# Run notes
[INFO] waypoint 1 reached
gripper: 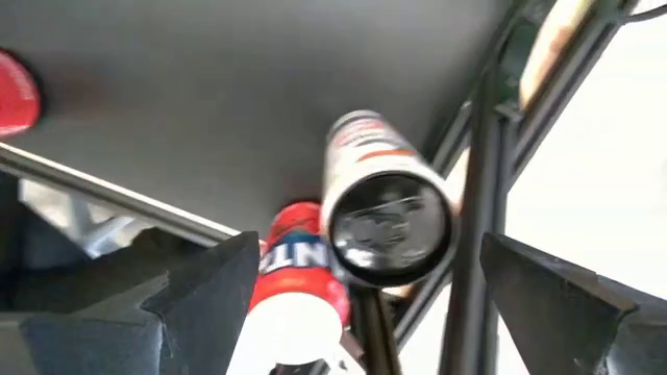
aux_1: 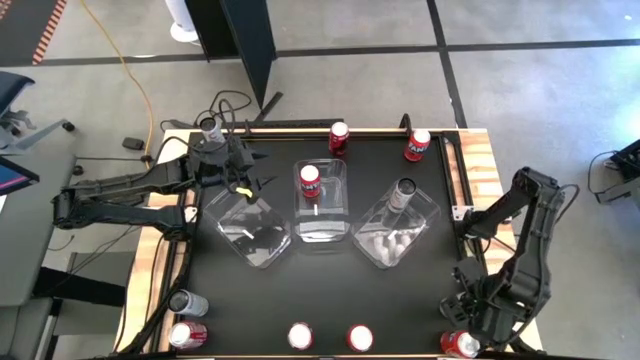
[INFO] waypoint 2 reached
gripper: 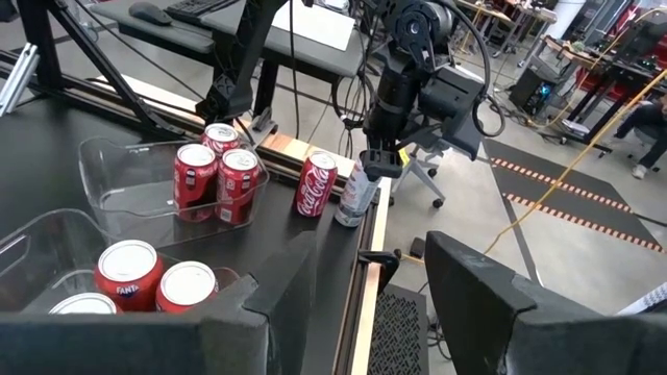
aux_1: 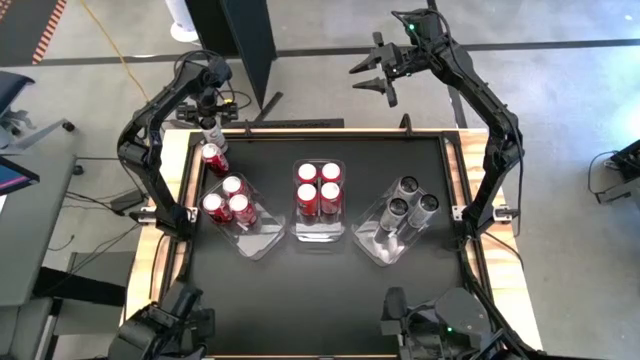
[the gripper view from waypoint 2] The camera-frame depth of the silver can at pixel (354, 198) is 63.1 cm.
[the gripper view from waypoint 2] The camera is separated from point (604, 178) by 355.1 cm.
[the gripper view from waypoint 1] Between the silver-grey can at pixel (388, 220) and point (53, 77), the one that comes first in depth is the silver-grey can at pixel (388, 220).
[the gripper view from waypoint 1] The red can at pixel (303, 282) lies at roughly 19.6 cm from the camera.
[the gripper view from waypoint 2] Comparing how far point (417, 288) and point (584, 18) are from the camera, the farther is point (584, 18).
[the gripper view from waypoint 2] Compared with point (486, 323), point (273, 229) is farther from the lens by 55.7 cm.
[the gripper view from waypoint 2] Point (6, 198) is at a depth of 51.3 cm.
